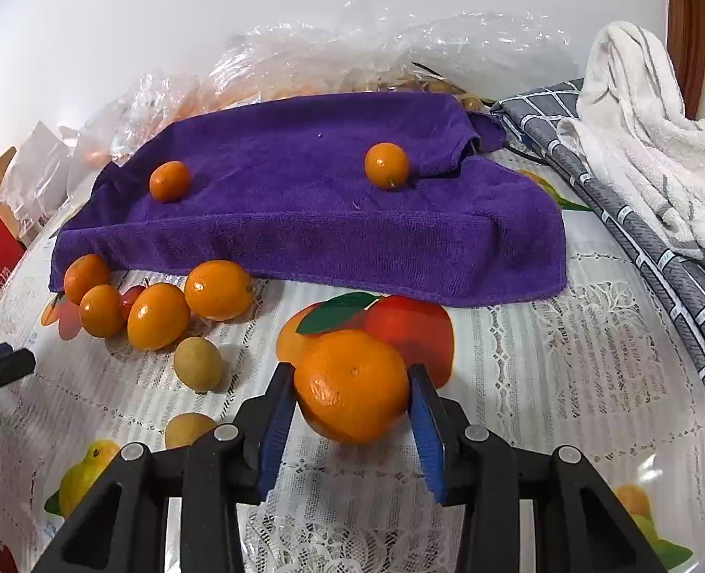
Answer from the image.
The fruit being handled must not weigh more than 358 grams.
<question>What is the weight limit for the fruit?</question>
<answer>The weight limit is 358 grams.</answer>
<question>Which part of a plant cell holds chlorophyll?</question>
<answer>The chloroplast</answer>
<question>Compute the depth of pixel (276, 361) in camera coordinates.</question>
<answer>Around 5.7 in.</answer>
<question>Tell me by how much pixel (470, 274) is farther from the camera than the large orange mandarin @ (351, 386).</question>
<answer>Pixel (470, 274) sits 1.9 in further back.</answer>
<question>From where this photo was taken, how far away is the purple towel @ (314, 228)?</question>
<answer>I'd say 6.0 in.</answer>
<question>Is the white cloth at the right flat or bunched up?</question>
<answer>Bunched up</answer>
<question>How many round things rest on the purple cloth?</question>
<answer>Two</answer>
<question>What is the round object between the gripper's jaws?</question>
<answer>It is an orange citrus fruit, like a mandarin.</answer>
